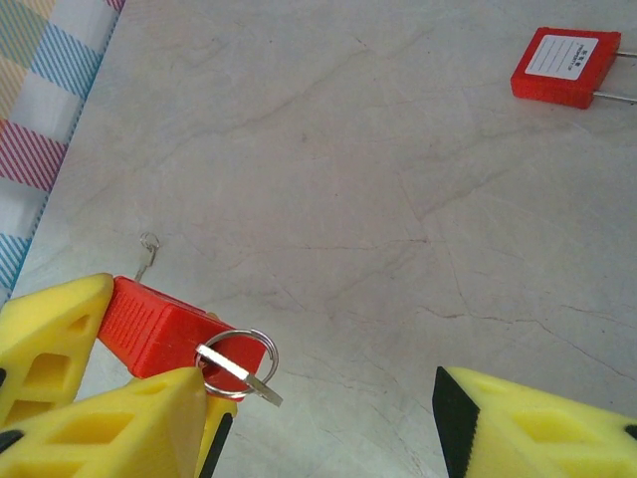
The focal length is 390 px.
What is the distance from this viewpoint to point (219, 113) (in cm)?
43.5

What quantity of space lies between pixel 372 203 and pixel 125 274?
0.314 m

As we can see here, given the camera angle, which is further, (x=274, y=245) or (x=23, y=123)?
(x=23, y=123)

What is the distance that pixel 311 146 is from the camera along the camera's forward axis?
1.143 feet

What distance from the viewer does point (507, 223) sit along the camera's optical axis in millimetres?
244

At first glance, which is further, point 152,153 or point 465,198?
point 152,153

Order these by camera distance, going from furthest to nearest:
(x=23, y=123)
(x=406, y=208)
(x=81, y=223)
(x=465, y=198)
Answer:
(x=23, y=123)
(x=81, y=223)
(x=406, y=208)
(x=465, y=198)

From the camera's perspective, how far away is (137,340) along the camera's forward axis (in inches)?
4.17

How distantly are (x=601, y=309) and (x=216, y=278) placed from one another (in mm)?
296

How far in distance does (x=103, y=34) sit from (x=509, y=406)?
84.8 centimetres

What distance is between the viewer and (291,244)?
0.333 m

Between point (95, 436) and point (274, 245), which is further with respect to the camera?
point (274, 245)

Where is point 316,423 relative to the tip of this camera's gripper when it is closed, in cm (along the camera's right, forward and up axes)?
(0.0, 18.7, -9.6)

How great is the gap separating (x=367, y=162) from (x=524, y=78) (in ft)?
0.391

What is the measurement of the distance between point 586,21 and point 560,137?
0.080 m

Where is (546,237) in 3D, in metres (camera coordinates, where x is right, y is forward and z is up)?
(0.138, 0.230, 0.002)

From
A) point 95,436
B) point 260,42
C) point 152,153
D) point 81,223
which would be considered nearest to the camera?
point 95,436

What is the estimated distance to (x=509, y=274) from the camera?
9.29 inches

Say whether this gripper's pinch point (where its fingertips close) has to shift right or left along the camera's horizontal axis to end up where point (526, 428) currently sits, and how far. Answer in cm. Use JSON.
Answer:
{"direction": "right", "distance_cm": 3.7}

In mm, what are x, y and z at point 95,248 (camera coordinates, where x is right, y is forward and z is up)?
(-287, 509, -11)

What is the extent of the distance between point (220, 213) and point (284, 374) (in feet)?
0.567

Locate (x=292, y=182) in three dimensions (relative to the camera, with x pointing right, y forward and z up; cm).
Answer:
(-1.9, 35.0, 5.1)

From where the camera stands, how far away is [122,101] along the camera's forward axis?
0.572 m

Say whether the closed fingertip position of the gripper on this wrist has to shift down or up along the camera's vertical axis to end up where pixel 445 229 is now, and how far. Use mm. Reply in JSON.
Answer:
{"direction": "up", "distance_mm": 42}

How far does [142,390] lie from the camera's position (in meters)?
0.078

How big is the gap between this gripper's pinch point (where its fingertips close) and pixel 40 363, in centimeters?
8.7

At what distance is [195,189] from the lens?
423mm
